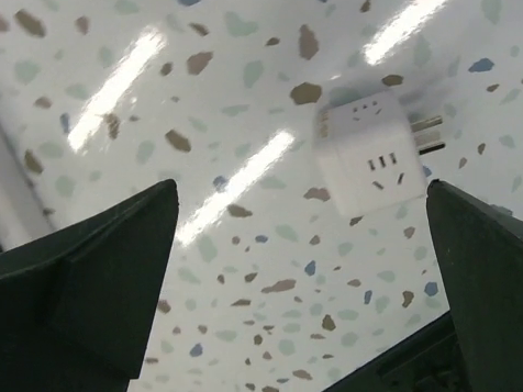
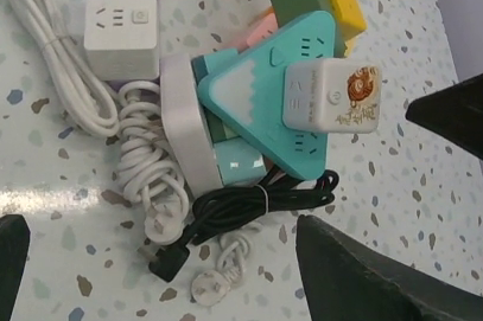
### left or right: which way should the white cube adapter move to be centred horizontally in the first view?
Left.

